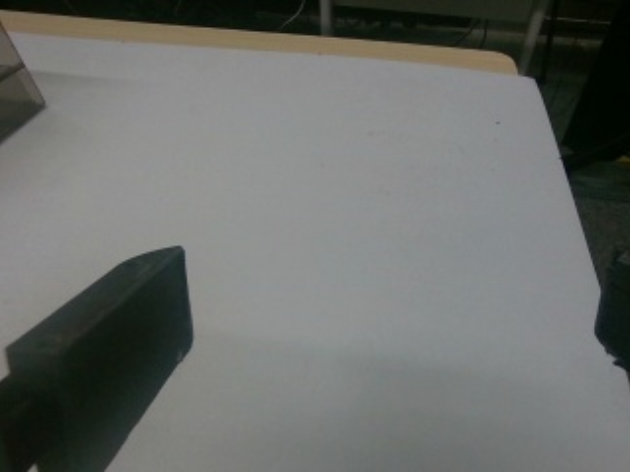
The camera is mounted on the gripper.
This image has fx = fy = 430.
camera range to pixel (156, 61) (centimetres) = 41
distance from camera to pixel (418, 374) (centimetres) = 19
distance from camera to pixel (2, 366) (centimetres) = 20
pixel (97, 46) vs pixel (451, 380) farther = pixel (97, 46)
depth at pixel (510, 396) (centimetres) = 18
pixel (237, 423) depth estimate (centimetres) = 18
